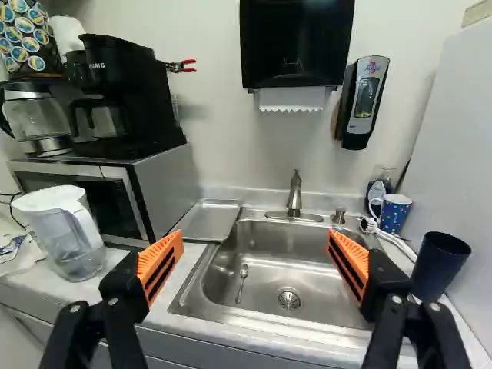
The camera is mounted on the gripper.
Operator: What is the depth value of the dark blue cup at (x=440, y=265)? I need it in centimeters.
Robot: About 41.3cm from the camera.
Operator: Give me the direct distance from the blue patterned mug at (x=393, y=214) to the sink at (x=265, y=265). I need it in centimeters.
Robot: approx 55.2cm
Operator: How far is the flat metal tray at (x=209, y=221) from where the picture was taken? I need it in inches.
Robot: Roughly 31.2in.
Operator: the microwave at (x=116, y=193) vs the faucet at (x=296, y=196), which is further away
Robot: The faucet is the more distant one.
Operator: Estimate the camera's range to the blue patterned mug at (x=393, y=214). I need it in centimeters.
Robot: The camera is 67.0cm from the blue patterned mug at (x=393, y=214).
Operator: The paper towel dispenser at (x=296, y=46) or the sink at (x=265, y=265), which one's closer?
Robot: Looks like the paper towel dispenser.
